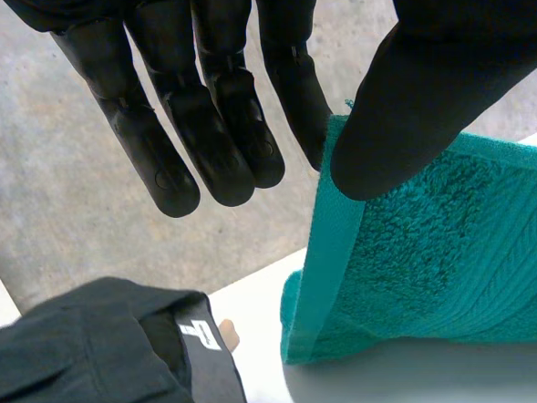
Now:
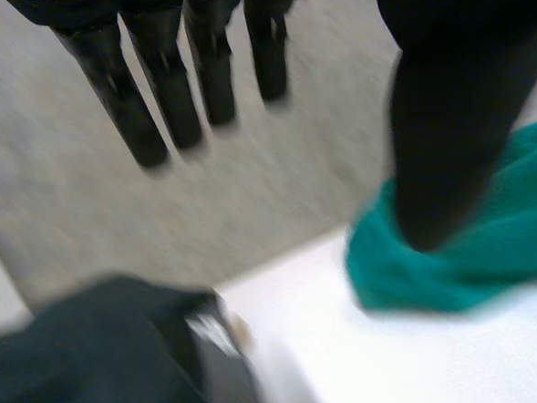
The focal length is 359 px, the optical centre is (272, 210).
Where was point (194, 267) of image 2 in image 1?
[186, 274]
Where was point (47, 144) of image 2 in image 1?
[42, 154]
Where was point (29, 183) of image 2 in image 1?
[24, 192]
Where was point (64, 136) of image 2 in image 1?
[59, 146]
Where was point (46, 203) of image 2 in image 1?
[40, 212]
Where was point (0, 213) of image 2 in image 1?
out of view
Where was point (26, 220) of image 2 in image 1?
[21, 228]
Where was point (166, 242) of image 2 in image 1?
[158, 249]
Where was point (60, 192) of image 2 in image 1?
[54, 201]
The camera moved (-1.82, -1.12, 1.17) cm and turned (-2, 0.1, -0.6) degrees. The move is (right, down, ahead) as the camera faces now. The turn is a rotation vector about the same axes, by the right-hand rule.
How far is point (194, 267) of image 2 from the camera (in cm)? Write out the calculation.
Match in image 1: (186, 274)
Lens distortion: small
With the camera's turn undone = (186, 274) rotated by (2, -0.1, 0.6) degrees = (185, 260)
Shift in x = 185 - 194 = -9 px, too small to triangulate
Depth by eye ≈ 64.3 cm
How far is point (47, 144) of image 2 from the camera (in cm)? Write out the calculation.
Match in image 1: (42, 154)
Lens distortion: small
With the camera's turn undone = (42, 154) rotated by (2, -0.1, 0.6) degrees = (40, 139)
Shift in x = 40 - 47 = -7 px, too small to triangulate
Depth by eye ≈ 57.8 cm
